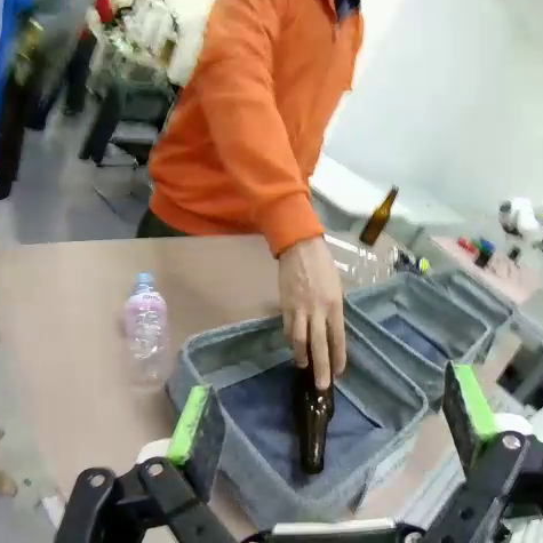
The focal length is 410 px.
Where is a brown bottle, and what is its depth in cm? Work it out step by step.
Location: (375, 225)
Edges: (365, 242), (397, 188)
Size in pixels = sqrt((397 - 365)^2 + (242 - 188)^2) = 63 px
Actual size: about 18.6 cm
Depth = focal length * actual size / size in pixels = 410 * 18.6 / 63 = 121.0 cm
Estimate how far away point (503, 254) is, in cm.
268.5
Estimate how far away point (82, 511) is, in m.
0.07
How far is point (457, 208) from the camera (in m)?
3.36
